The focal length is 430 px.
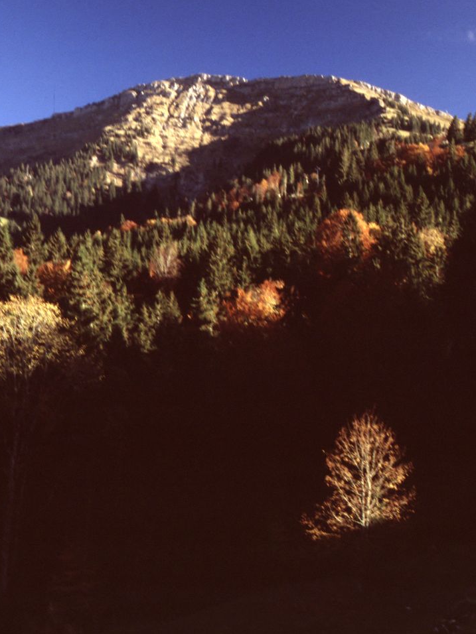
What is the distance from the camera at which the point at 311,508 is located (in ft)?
95.3

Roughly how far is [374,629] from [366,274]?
3697 cm

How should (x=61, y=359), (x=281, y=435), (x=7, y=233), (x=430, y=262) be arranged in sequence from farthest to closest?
(x=7, y=233), (x=430, y=262), (x=281, y=435), (x=61, y=359)

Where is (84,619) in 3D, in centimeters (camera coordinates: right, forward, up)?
(-866, 2439, -1712)

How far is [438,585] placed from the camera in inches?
800

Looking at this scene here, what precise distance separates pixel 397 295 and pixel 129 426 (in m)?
27.7

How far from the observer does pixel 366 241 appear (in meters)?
60.1

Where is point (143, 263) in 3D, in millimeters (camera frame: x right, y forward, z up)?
(-15816, 72294, 8901)

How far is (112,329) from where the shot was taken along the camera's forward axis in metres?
46.6

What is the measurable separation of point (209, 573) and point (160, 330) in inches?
985

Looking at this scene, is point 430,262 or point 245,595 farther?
point 430,262

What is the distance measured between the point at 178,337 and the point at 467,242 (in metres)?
30.2

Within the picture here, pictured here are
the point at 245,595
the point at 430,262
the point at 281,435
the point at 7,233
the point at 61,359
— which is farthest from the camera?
the point at 7,233

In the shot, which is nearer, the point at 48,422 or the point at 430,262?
the point at 48,422

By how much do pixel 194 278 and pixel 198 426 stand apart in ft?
103

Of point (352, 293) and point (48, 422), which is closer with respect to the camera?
point (48, 422)

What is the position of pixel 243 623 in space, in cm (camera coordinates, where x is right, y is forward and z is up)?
(26, 2111, -1505)

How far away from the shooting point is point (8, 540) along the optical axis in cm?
2409

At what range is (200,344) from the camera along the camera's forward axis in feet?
151

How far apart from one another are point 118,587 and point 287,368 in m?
21.7

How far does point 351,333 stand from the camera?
41135 millimetres

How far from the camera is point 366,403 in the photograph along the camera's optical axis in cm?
3280

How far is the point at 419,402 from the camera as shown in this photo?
32.2 metres
